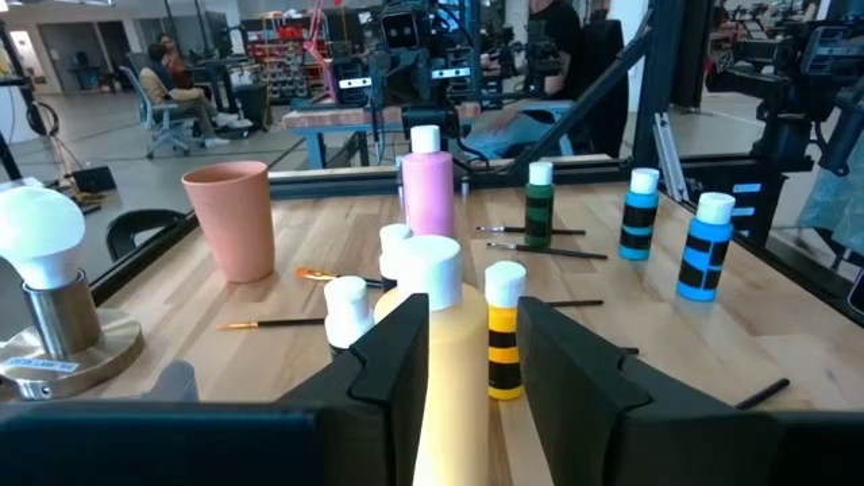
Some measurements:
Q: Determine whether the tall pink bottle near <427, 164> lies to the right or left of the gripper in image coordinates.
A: left
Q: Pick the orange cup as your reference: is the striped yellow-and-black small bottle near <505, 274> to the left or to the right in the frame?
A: right
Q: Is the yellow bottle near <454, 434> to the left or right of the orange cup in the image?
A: right
